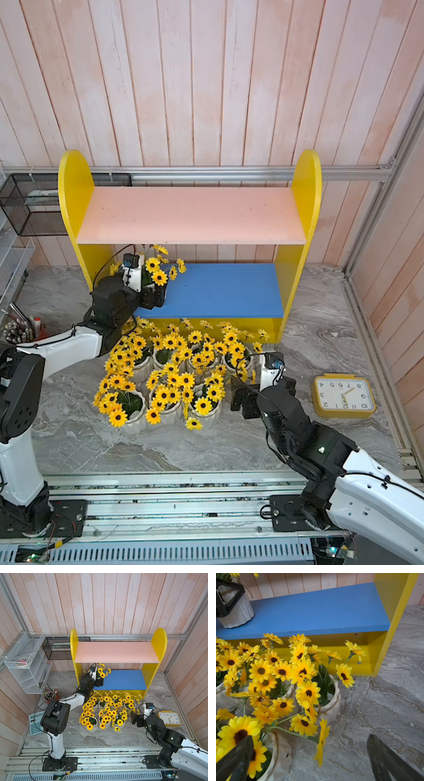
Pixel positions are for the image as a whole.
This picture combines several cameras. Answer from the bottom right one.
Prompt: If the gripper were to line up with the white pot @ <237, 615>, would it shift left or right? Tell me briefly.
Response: The white pot @ <237, 615> lies to the gripper's left.

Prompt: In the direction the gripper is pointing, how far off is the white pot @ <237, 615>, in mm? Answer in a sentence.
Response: Measured along the approach axis, the fingertips are short of the white pot @ <237, 615> by 279 mm.

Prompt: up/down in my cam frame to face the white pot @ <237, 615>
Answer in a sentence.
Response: In the camera picture, the jaws need to travel toward the white pot @ <237, 615> by going up.

